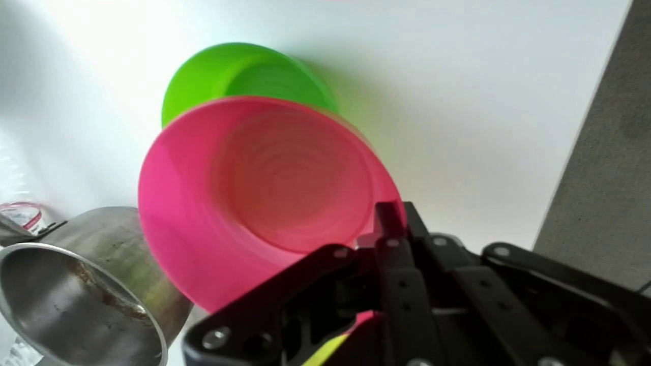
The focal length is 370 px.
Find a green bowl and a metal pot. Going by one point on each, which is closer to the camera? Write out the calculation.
Green bowl: at (234, 69), depth ≈ 25.3 cm
Metal pot: at (93, 305), depth ≈ 36.9 cm
Compare the depths: 25.3 < 36.9
Closer to the camera: green bowl
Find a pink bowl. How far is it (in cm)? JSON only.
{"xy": [265, 182], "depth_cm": 20.4}
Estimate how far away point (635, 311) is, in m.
0.09
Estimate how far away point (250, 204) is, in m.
0.21
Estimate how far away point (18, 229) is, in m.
0.28
